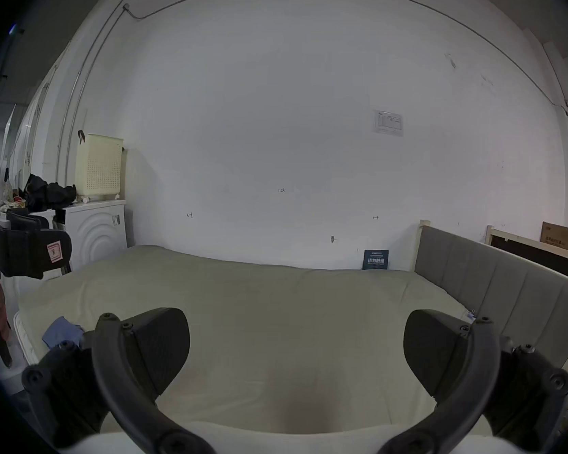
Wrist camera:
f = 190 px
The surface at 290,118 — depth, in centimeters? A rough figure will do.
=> 107 cm
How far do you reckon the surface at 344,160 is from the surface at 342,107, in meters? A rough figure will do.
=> 0.35 m
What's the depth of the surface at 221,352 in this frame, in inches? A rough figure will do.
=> 18 in
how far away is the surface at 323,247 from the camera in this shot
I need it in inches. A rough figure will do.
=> 47 in
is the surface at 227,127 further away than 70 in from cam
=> No
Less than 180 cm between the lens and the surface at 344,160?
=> Yes
